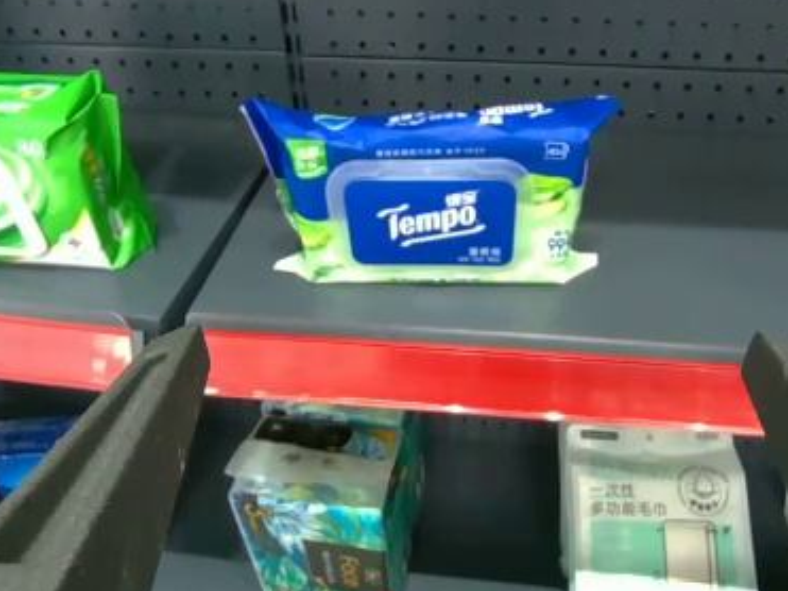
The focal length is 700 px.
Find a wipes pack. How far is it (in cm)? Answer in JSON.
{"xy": [425, 194], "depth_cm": 38.0}
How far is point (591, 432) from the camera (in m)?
0.71
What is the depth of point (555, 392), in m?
0.39
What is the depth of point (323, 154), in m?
0.37
